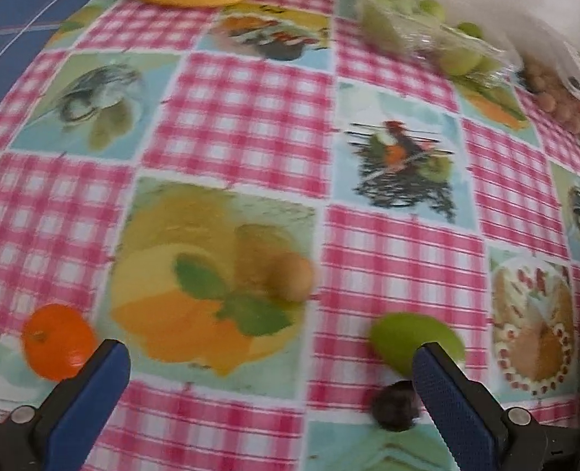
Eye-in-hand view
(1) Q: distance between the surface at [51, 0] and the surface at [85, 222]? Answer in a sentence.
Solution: I'd say 0.368 meters.
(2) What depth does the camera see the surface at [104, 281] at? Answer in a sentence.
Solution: It's about 0.168 meters away.
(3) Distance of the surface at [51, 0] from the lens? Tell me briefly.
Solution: 0.280 meters or so.
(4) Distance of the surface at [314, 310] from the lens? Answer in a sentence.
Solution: That's 0.184 meters.
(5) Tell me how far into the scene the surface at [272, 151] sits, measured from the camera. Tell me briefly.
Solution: Depth: 0.221 meters.
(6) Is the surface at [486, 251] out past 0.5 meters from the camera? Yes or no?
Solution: No.
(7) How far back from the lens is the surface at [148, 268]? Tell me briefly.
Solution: 0.176 meters.
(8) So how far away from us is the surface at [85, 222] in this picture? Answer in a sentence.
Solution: I'd say 0.179 meters.
